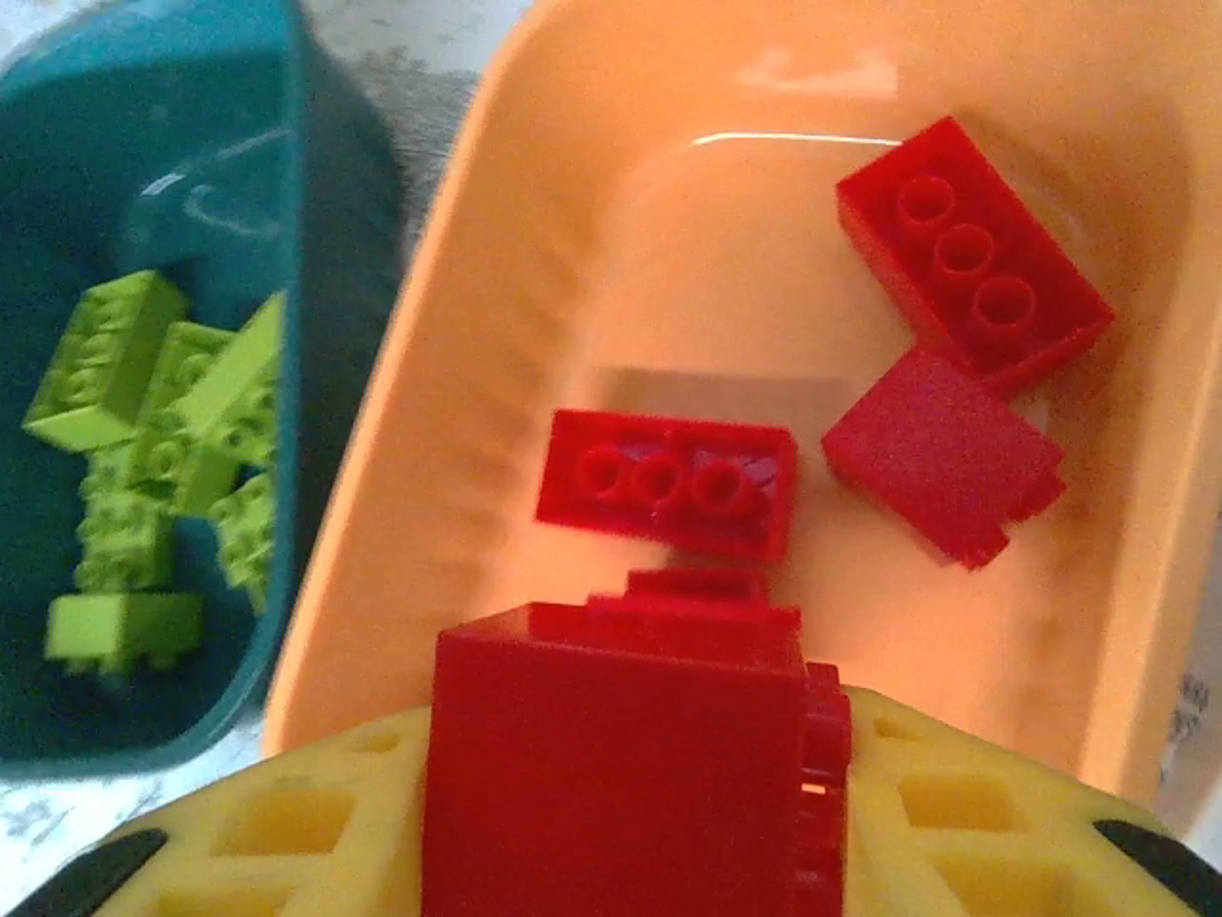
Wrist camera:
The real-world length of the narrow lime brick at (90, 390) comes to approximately 7.1 centimeters.
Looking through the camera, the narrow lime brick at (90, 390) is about 25.8 centimeters away.
